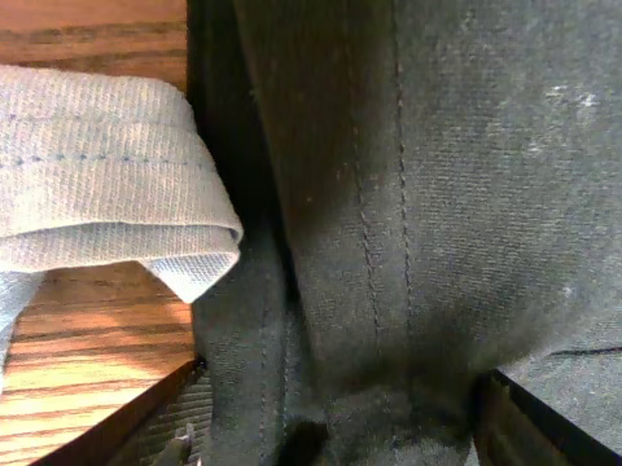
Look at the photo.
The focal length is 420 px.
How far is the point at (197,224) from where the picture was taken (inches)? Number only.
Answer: 2.6
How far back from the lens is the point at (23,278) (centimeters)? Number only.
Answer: 8.0
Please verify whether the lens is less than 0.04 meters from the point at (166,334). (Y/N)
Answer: N
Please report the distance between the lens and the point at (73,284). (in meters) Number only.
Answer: 0.087
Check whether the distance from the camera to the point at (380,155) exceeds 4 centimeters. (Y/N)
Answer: Y
